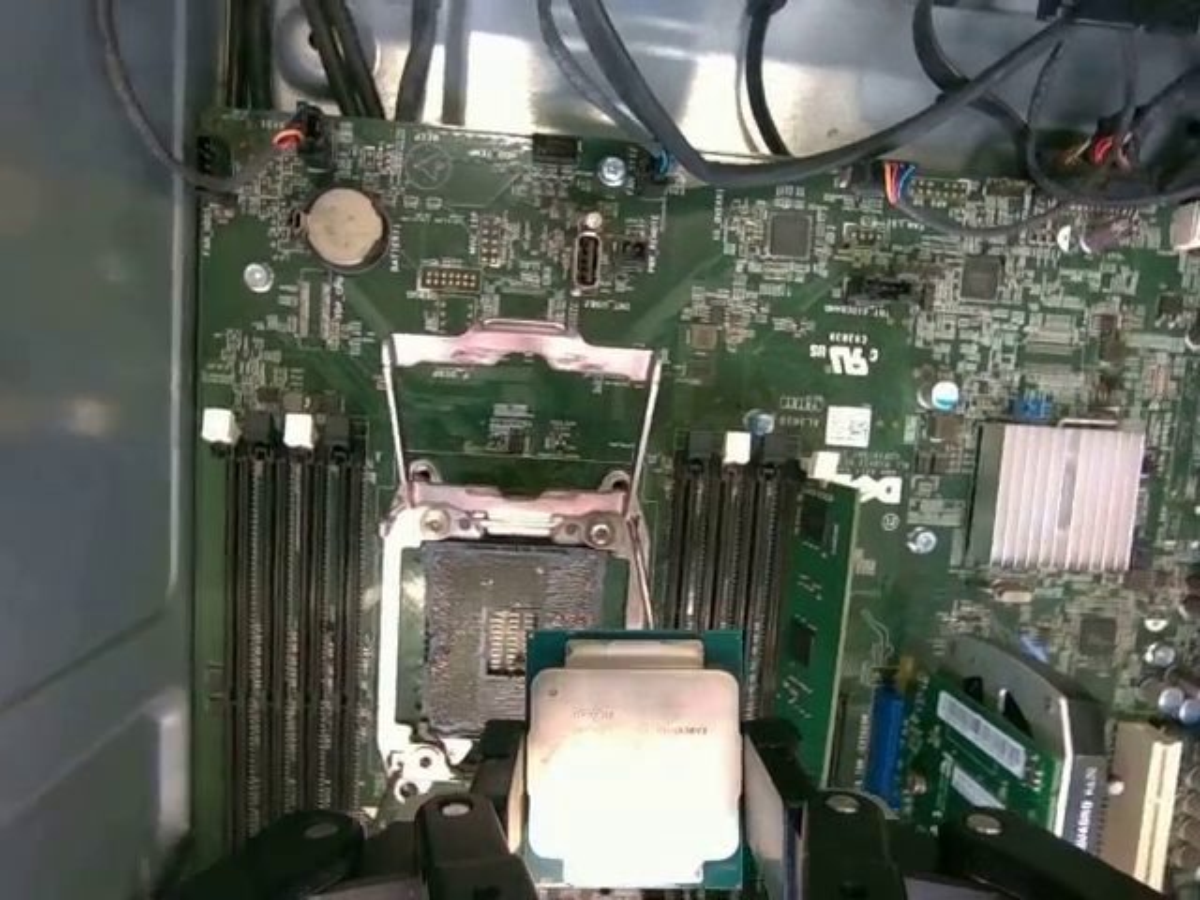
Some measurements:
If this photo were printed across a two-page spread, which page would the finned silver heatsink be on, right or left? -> right
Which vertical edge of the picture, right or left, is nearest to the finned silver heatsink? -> right
